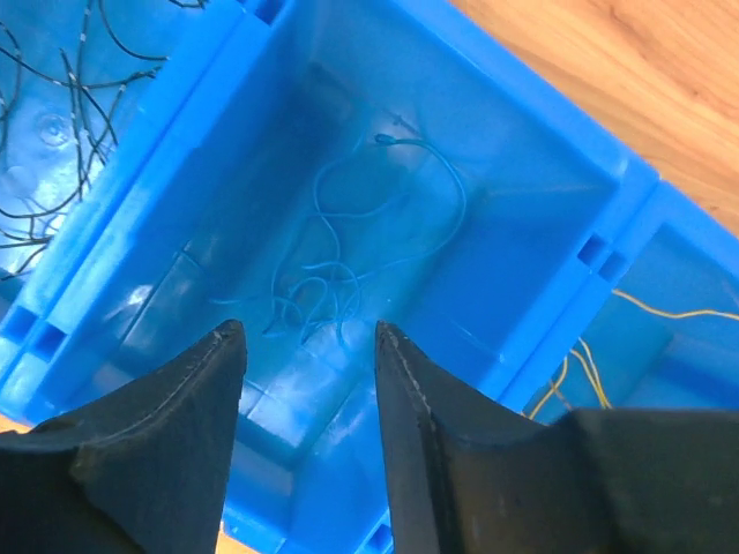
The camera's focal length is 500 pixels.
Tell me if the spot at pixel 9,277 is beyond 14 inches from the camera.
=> no
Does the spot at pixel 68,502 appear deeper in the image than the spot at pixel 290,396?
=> no
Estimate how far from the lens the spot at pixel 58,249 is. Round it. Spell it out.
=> six inches
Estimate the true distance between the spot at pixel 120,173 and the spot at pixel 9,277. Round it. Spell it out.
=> six inches
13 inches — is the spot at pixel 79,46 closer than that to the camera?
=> yes
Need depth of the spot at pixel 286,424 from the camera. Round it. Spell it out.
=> twelve inches
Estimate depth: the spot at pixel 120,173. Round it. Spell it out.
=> six inches
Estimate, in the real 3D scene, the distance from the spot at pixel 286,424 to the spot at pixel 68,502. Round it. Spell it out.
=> ten inches
